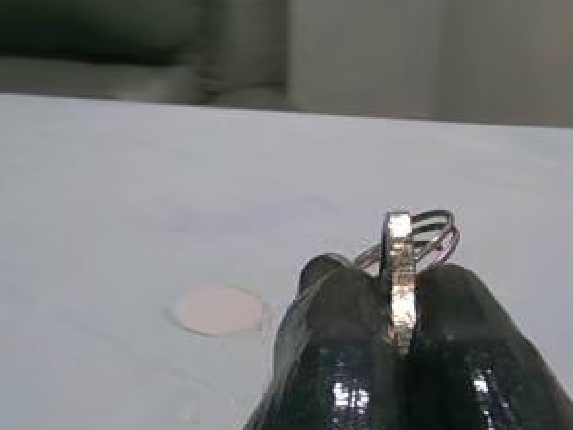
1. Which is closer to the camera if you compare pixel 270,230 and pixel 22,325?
Pixel 22,325, it seems.
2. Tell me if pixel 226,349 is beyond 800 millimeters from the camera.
No
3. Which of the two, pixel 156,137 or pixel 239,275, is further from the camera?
Pixel 156,137.
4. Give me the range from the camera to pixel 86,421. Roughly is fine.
That's 295 millimeters.
